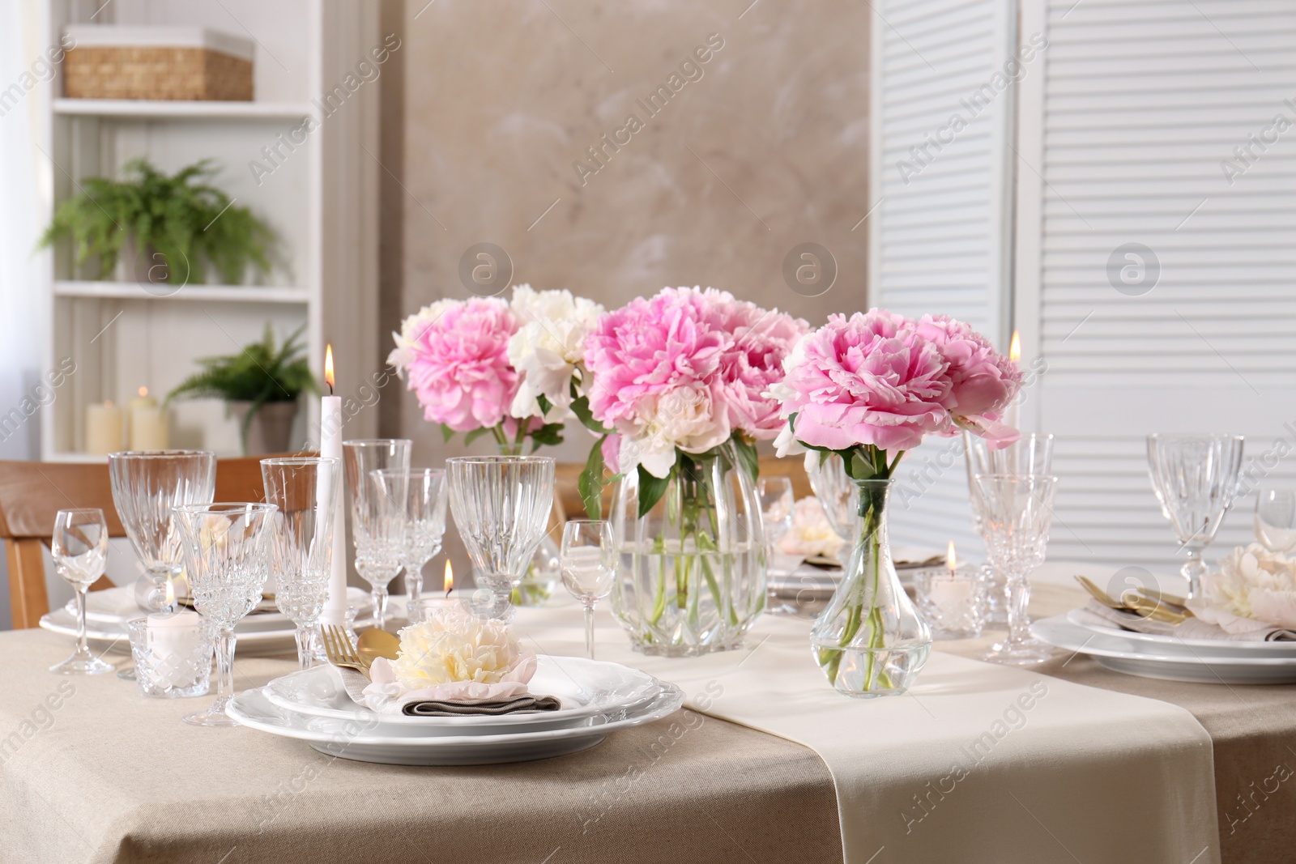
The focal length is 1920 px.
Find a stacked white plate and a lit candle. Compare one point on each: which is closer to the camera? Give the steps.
Stacked white plate: at (460, 738), depth ≈ 109.4 cm
Lit candle: at (338, 508), depth ≈ 132.3 cm
Depths: 109.4 < 132.3
Closer: stacked white plate
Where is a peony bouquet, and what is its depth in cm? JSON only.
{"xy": [871, 434], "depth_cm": 121.2}
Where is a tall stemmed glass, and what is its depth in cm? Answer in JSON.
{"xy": [224, 578], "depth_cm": 122.4}
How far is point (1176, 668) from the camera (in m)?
1.344
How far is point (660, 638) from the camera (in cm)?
143.6
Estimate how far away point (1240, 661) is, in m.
1.320
